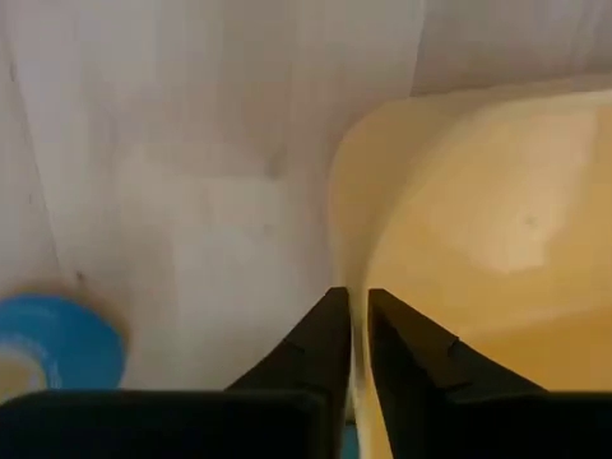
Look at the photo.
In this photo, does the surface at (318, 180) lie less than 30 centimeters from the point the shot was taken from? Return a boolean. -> True
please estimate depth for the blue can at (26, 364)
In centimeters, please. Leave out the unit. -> 15.2
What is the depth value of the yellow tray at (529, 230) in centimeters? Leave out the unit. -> 18.4
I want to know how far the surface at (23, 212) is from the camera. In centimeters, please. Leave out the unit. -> 16.6
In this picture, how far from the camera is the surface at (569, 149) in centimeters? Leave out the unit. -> 16.8
